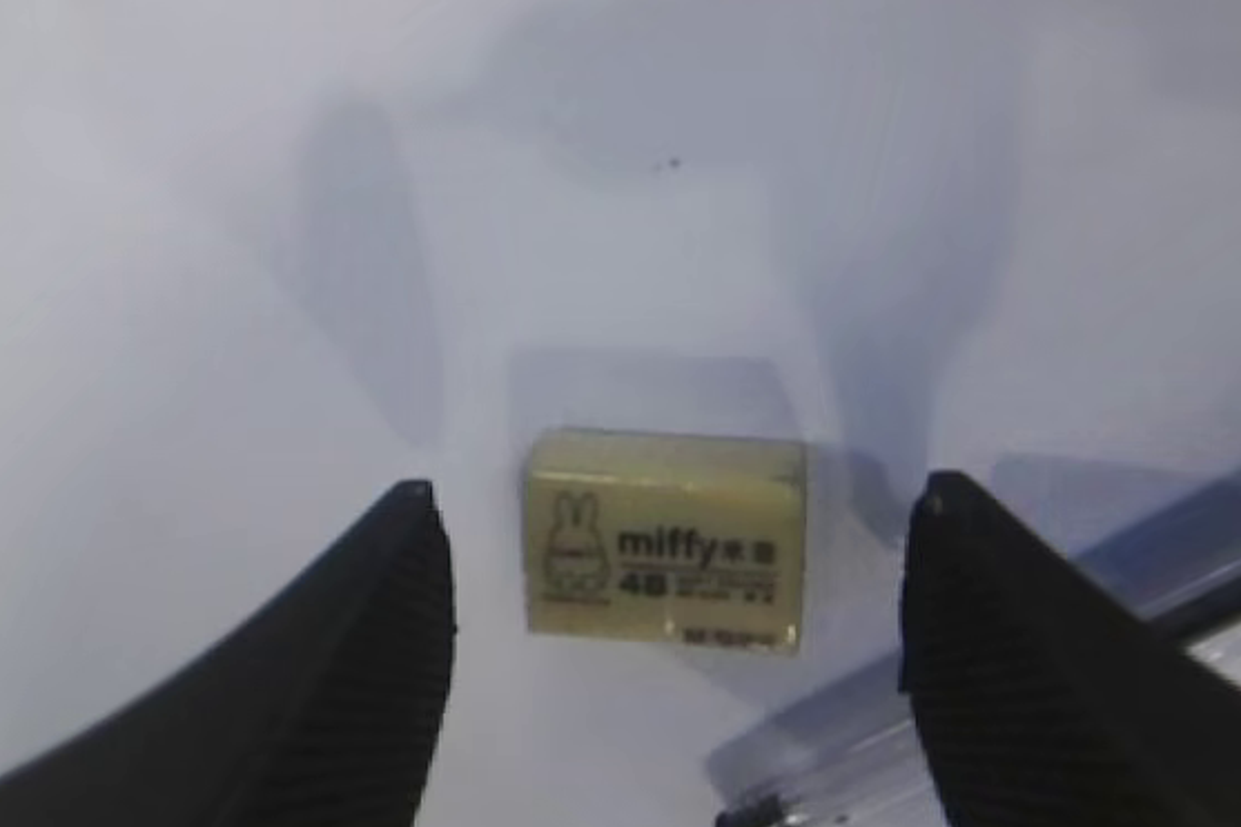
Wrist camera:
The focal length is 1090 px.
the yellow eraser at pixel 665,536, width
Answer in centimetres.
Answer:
~3 centimetres
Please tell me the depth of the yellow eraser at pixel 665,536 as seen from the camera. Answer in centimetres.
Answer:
~12 centimetres
